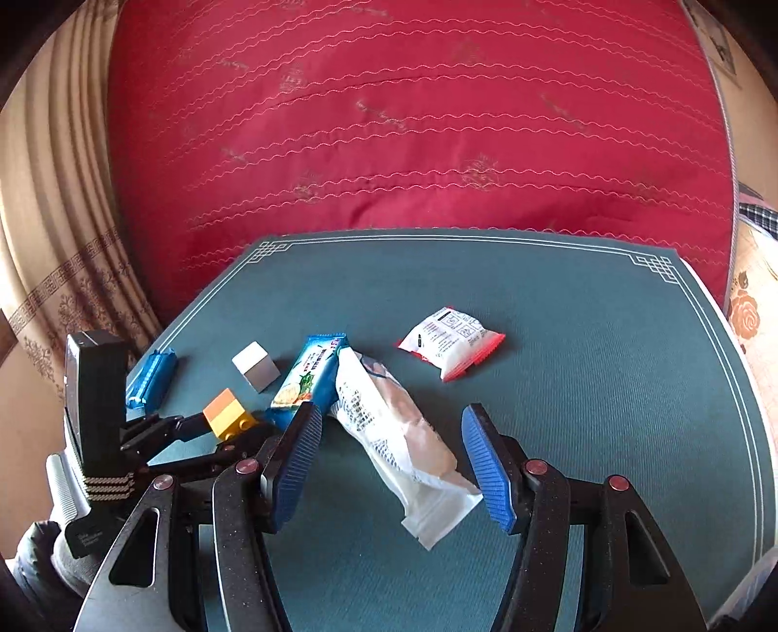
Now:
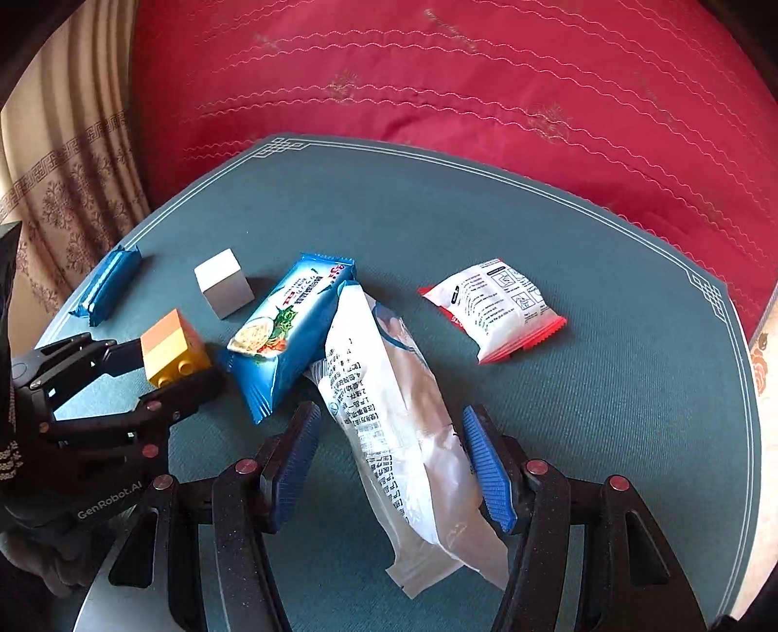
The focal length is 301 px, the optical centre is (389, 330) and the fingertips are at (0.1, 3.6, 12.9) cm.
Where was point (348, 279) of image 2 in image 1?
[342, 346]
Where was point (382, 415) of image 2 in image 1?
[377, 417]
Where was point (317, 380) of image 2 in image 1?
[335, 414]
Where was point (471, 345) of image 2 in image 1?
[435, 370]
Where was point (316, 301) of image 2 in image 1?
[325, 365]
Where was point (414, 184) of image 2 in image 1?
[381, 259]
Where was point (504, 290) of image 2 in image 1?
[451, 328]
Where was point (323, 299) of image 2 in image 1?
[329, 362]
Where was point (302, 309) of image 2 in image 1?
[317, 372]
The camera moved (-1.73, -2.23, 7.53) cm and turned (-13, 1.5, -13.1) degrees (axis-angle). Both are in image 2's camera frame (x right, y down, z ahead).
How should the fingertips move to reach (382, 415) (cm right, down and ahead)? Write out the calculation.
Same point in image 1: (377, 417)
Lens distortion: small
Without the rotation = (377, 417) rotated by (13, -1.5, 13.1) degrees = (359, 341)
Shift in y = 341 - 415 = -74 px
Pixels from centre = 341 - 330 = 11 px
Depth = (focal length × move down - pixels from centre × move ahead) / shift = (301 × (-2.23) - 11 × 7.53) / (-74) = (-671.23 - 82.83) / (-74) = -754.06 / (-74) = 10.2 cm
Right of the camera = (x - centre x) × depth / focal length = (382 - 389) × 10.2 / 301 = -0.2 cm
Down from the camera = (y - centre y) × depth / focal length = (415 - 330) × 10.2 / 301 = 2.9 cm
From the fingertips = (right, down, depth) - fingertips = (-0.2, 2.9, 10.2) - (0.1, 3.6, 12.9) = (-0.3, -0.7, -2.7) cm
Would closing now pinch that exact spot? maybe
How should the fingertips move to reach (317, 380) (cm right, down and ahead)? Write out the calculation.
Same point in image 1: (335, 414)
Lens distortion: small
Without the rotation = (335, 414) rotated by (13, -1.5, 13.1) degrees = (319, 330)
Shift in y = 330 - 380 = -50 px
Pixels from centre = 330 - 330 = 0 px
Depth = (focal length × move down - pixels from centre × move ahead) / shift = (301 × (-2.23) - 0 × 7.53) / (-50) = (-671.23 - 0) / (-50) = -671.23 / (-50) = 13.4 cm
Right of the camera = (x - centre x) × depth / focal length = (317 - 389) × 13.4 / 301 = -3.2 cm
Down from the camera = (y - centre y) × depth / focal length = (380 - 330) × 13.4 / 301 = 2.2 cm
From the fingertips = (right, down, depth) - fingertips = (-3.2, 2.2, 13.4) - (0.1, 3.6, 12.9) = (-3.3, -1.4, 0.5) cm
Would closing now pinch that exact spot? maybe
